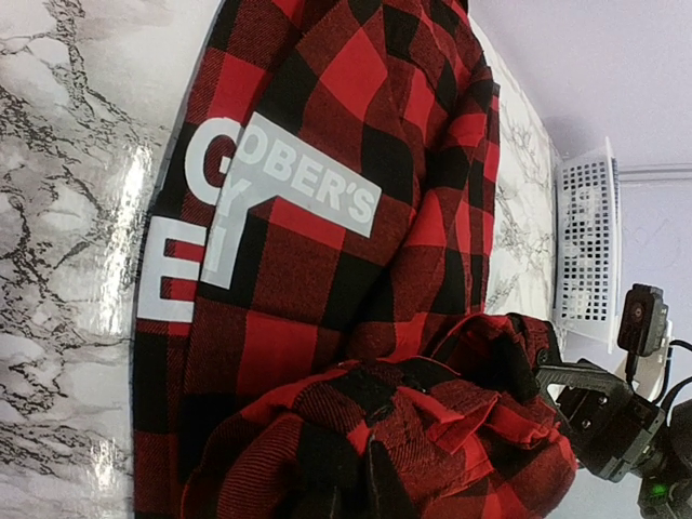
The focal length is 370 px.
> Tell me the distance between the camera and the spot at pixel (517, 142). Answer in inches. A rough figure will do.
16in.
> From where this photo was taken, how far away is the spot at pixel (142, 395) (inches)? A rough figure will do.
4in.
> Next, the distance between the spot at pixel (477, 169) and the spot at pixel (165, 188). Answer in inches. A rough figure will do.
10in.
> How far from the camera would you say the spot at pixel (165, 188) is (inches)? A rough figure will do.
5in.
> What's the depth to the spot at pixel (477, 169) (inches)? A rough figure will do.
11in.
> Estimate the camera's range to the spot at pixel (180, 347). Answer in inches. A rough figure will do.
5in.
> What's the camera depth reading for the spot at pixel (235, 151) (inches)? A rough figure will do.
5in.
